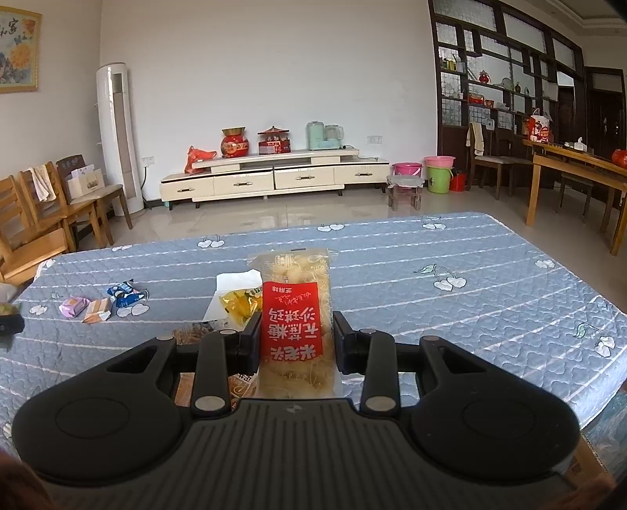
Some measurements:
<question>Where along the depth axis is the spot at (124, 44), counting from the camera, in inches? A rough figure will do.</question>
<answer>Looks like 72 inches.</answer>
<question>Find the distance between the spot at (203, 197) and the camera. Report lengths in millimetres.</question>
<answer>The depth is 2459 millimetres.</answer>
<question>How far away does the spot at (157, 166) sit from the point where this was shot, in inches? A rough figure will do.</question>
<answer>Maybe 97 inches.</answer>
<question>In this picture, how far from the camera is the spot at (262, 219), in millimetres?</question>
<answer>Around 2177 millimetres.</answer>
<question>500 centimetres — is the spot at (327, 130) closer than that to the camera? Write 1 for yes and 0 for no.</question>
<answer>1</answer>
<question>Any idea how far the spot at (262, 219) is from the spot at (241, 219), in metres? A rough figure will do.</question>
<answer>It comes to 0.17 metres.</answer>
